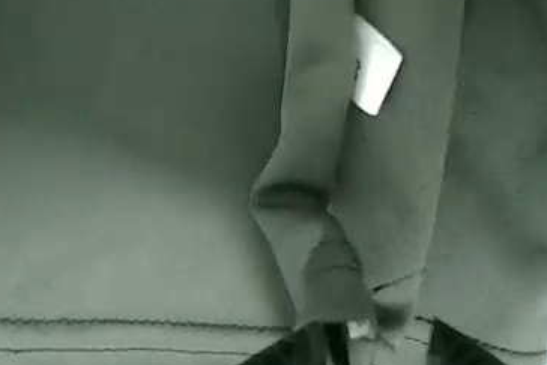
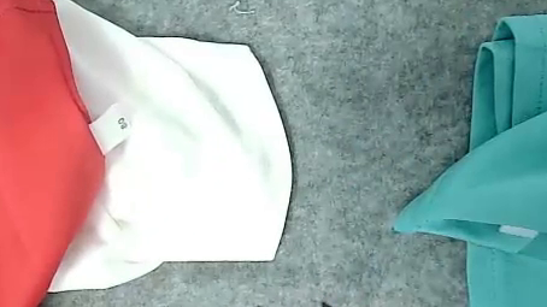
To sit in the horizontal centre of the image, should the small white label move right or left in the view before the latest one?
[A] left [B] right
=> [A] left
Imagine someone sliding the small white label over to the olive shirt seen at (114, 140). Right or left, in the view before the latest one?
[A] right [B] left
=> [B] left
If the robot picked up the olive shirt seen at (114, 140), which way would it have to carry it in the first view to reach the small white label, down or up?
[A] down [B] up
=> [B] up
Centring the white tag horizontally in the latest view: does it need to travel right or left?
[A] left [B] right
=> [B] right
